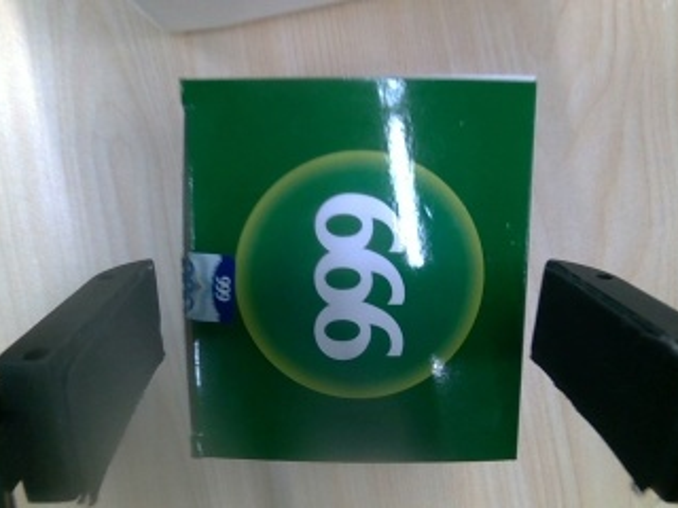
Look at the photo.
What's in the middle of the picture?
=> It is a glossy green box with a yellow-edged circle and large white digits on it.
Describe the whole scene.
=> A glossy green box with large pale digits in a yellow-rimmed circle lies on a light wood-grain surface, with a small blue and white label at its left edge. Black gripper fingers reach in from the left and right sides. Part of a whitish object shows at the top edge.
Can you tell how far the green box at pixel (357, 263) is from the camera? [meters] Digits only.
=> 0.099
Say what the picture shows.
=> A shiny green box marked 999 or 666, depending on which way it is read, sits on a pale wood-grain surface between two black gripper fingers.
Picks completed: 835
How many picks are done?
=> 835 picks have been completed.
